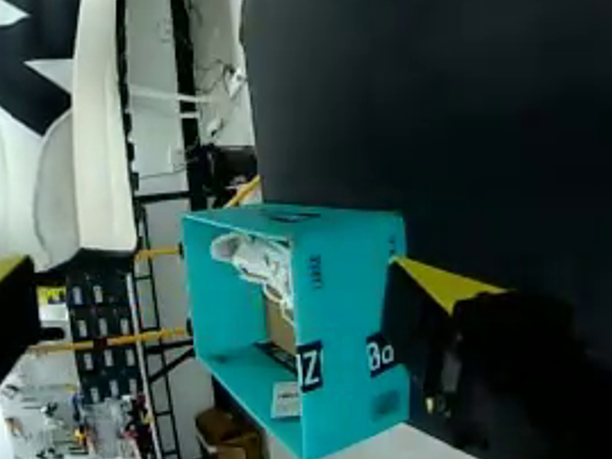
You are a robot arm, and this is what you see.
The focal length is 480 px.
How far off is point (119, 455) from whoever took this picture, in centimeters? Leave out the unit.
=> 311.8
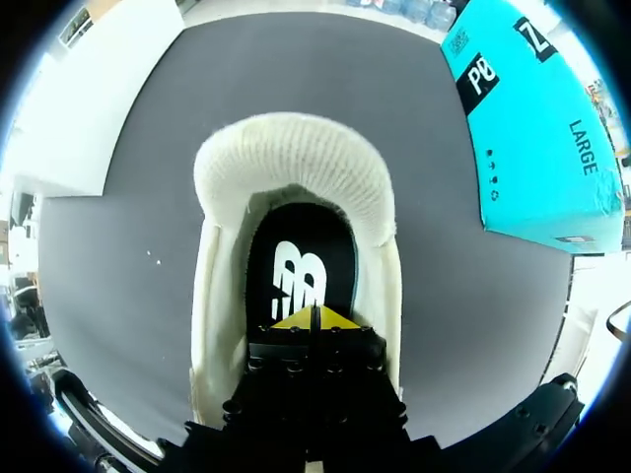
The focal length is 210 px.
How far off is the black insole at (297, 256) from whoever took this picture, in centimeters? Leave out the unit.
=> 13.2
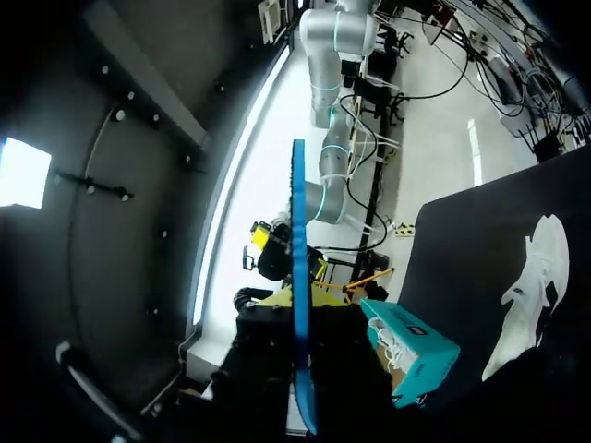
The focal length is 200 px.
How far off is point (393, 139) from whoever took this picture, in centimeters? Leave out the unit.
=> 283.7
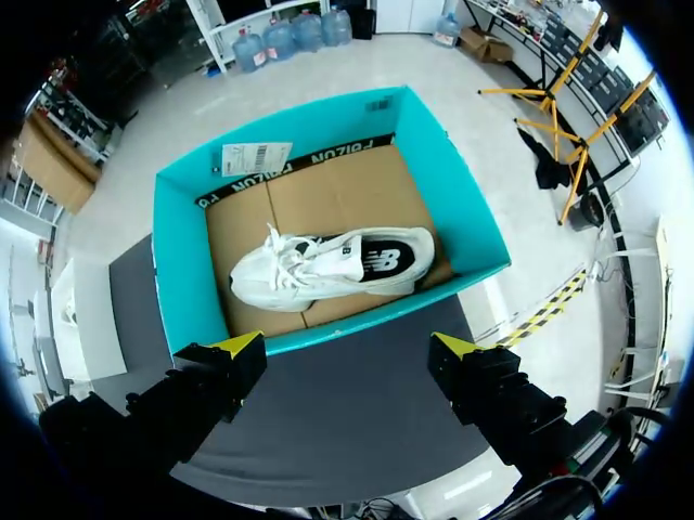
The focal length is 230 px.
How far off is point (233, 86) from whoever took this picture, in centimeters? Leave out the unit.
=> 150.7
